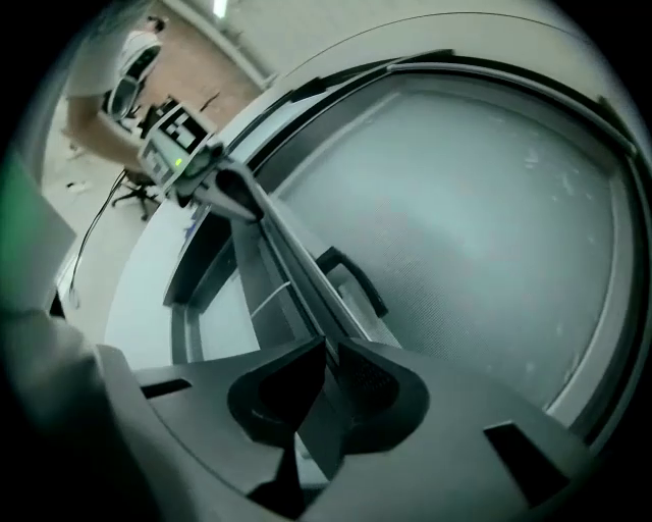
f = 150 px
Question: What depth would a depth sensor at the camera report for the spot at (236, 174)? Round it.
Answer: About 20 centimetres.

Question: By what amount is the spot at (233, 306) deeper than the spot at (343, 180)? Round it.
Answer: About 14 centimetres.

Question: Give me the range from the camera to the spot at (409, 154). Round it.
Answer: About 27 centimetres.

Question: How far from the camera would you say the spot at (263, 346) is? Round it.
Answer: About 19 centimetres.

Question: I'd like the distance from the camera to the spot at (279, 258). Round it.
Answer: About 21 centimetres.

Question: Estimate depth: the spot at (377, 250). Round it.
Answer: About 24 centimetres.

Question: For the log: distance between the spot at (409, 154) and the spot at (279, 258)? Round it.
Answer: About 34 centimetres.

